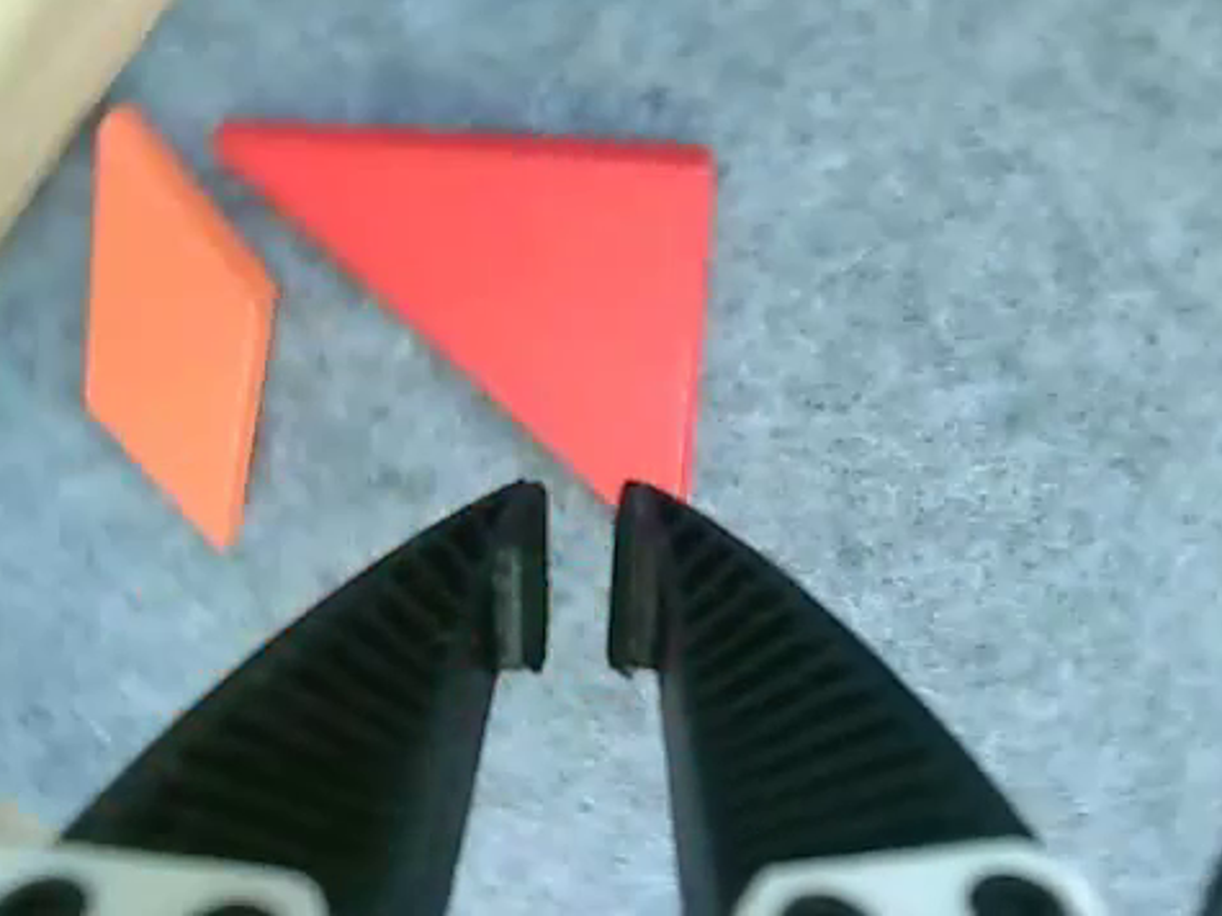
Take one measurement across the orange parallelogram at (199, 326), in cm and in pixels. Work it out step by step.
Physical span ≈ 2.8 cm
Edges: (89, 322), (271, 329)
Span in the image = √((271 - 89)² + (329 - 322)²) = 182 px
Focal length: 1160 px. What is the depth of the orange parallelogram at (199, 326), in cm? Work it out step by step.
Depth = focal length · physical span / span in the image = 1160 · 2.8 / 182 = 17.8 cm
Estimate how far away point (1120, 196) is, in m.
0.164
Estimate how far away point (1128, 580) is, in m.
0.192
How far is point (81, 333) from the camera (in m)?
0.185
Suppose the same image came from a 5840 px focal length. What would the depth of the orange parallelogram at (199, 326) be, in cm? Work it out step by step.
Depth = focal length · physical span / span in the image = 5840 · 2.8 / 182 = 89.8 cm
